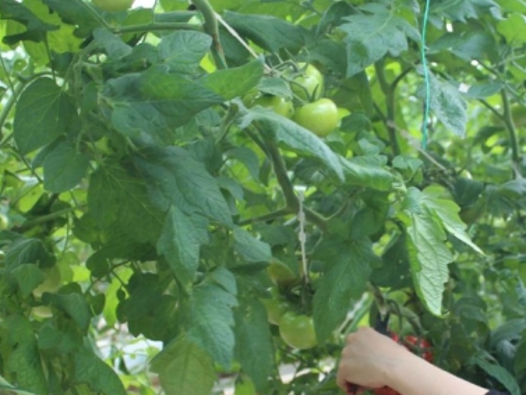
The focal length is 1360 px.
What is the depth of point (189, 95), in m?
1.43
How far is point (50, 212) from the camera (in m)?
1.84
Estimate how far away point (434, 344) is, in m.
2.03
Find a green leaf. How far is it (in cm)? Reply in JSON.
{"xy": [341, 279], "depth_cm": 172.5}
